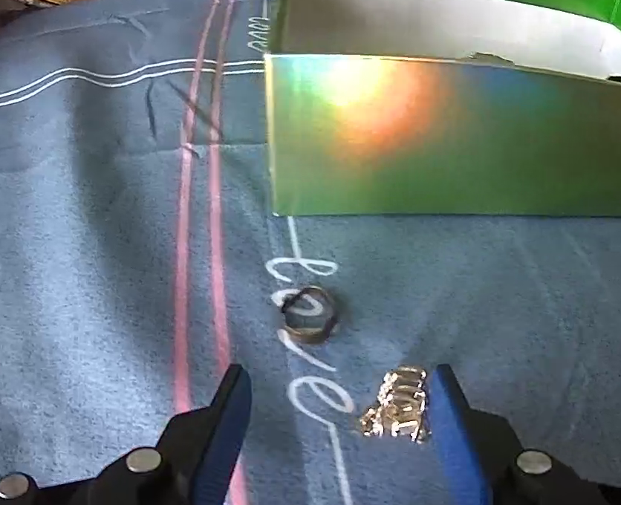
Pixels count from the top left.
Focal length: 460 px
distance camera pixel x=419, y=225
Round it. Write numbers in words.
Nineteen centimetres.
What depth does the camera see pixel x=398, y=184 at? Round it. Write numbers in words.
Seventeen centimetres.
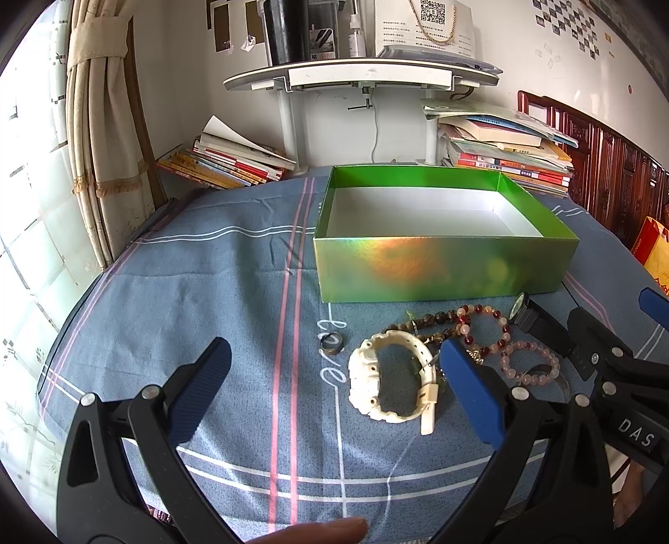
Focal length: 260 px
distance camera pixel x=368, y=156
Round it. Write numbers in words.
Sixty-four centimetres.
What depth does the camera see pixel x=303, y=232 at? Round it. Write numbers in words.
Thirty-six centimetres.
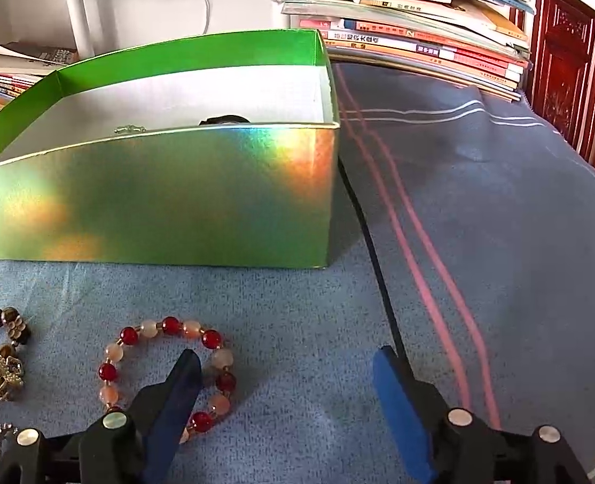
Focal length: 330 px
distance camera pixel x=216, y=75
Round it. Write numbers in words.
Twenty-seven centimetres.
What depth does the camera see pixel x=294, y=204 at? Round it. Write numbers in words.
Twelve centimetres.
